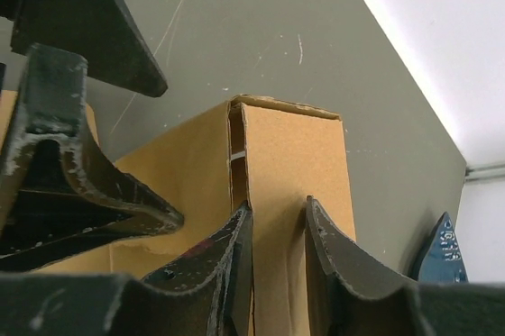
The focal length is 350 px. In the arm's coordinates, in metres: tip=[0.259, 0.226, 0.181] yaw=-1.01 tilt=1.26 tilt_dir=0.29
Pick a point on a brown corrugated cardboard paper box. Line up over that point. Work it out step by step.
Brown corrugated cardboard paper box: pixel (271, 152)
Going straight down, the gripper lands at: (279, 205)
Gap right in the picture ≈ -0.010 m
Gap up in the picture ≈ 0.019 m
Picture right, in the arm's axes = (cos(yaw), sin(yaw)) = (cos(-1.01), sin(-1.01)) = (0.532, -0.847)
Picture up, in the arm's axes = (-sin(yaw), cos(yaw)) = (0.847, 0.532)
Move = gap right * picture right + gap up * picture up = -0.010 * (0.532, -0.847) + 0.019 * (0.847, 0.532) = (0.011, 0.019) m
Goal = tip + move = (0.259, 0.226) + (0.011, 0.019) = (0.270, 0.245) m
Length of the move = sqrt(0.011^2 + 0.019^2) = 0.022 m
Lined up before moving (within 0.02 m)? 0.022 >= 0.02, so no
